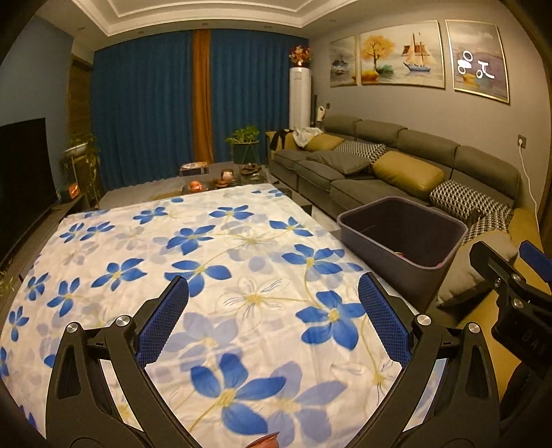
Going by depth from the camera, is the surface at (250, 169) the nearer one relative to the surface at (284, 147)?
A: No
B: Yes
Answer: B: Yes
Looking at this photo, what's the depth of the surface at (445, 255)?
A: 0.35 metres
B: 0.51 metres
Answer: A: 0.35 metres
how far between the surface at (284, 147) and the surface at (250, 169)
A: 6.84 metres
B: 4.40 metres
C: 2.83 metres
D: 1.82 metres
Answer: D: 1.82 metres
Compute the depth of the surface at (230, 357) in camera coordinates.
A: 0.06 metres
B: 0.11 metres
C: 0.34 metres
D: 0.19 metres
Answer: D: 0.19 metres
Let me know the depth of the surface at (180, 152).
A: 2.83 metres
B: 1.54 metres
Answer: A: 2.83 metres
